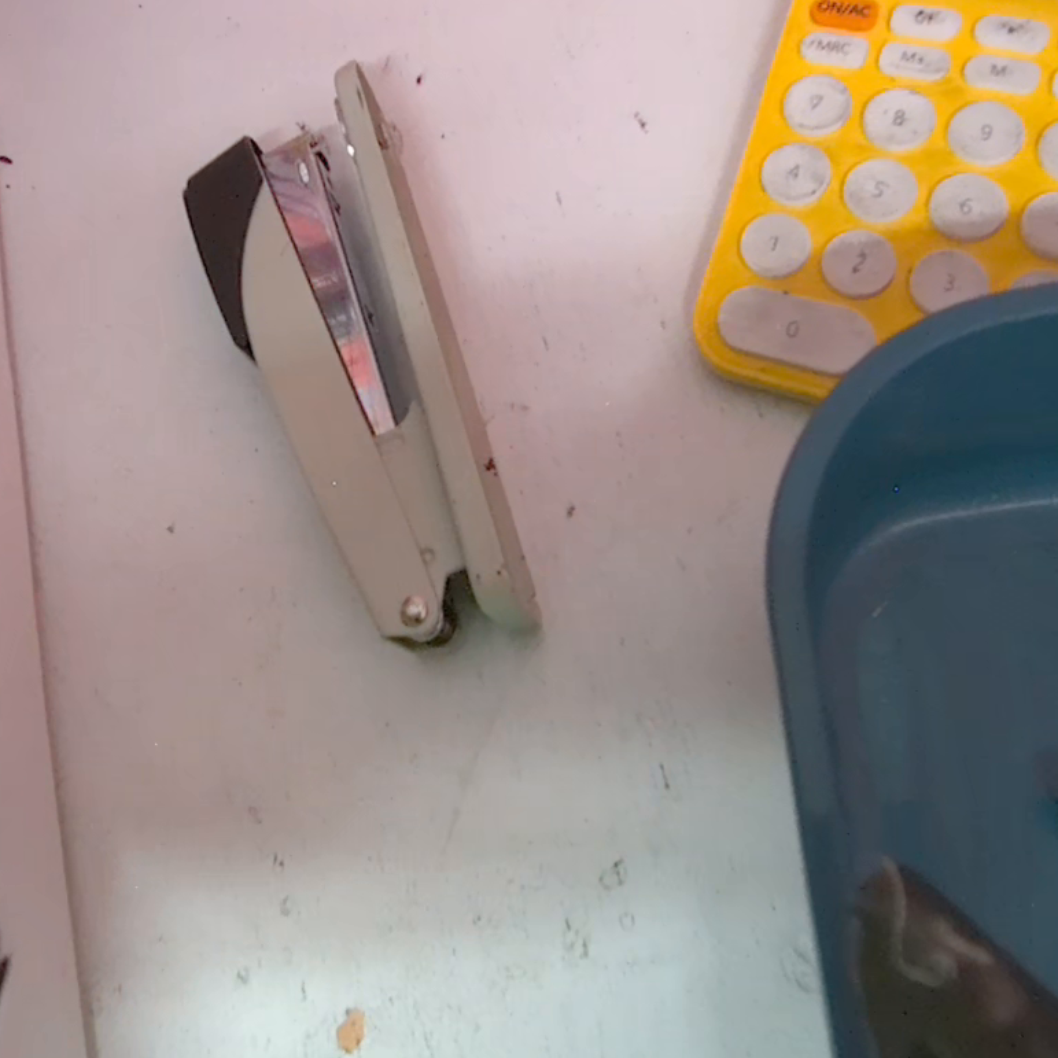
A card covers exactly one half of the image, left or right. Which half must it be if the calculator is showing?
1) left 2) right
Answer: 1
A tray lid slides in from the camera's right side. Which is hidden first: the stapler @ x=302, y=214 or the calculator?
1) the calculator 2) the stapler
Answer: 1
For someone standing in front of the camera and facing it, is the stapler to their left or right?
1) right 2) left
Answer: 1
